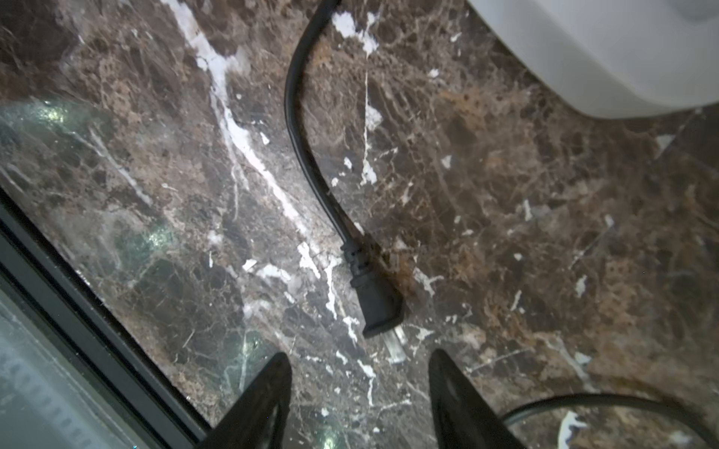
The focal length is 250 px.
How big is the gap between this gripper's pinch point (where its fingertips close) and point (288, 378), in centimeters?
2.8

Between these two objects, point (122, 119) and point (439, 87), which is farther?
point (122, 119)

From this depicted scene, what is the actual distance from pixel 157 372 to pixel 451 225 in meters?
0.217

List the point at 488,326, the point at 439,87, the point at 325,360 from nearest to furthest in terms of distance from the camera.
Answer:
the point at 439,87, the point at 488,326, the point at 325,360

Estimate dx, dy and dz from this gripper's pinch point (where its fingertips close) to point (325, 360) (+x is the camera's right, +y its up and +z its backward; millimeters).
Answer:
(-20, -24, -52)

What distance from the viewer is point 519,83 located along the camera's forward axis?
98mm

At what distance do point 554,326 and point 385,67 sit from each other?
0.134 m

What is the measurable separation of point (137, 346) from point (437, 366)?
203mm

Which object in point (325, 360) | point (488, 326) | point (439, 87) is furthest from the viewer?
point (325, 360)

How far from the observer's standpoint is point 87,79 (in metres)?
0.128

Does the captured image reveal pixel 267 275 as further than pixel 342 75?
Yes

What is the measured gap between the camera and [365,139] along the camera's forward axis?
0.368ft

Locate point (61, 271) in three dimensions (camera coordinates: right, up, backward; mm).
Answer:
(-195, -29, -165)

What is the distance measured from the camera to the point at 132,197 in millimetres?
142

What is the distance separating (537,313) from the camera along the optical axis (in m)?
0.119

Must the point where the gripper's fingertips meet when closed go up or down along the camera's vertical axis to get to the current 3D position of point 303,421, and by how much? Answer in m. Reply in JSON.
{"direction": "down", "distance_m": 0.069}

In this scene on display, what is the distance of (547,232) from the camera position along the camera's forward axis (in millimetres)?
109

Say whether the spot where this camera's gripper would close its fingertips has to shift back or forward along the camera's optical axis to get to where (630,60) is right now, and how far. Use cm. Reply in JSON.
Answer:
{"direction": "back", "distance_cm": 2.6}

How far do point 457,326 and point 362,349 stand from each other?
5.2 cm

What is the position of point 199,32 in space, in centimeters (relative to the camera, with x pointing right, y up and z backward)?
(-7.1, 8.0, -11.3)

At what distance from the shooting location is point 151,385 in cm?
17.8

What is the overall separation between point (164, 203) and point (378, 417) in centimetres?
16.8

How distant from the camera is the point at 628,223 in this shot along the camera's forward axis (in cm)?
10.3

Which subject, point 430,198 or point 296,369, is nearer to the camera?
point 430,198

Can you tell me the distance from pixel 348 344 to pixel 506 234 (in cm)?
9.7

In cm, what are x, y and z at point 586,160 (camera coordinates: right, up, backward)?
(9.1, 2.3, -10.0)

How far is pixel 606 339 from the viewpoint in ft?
0.381
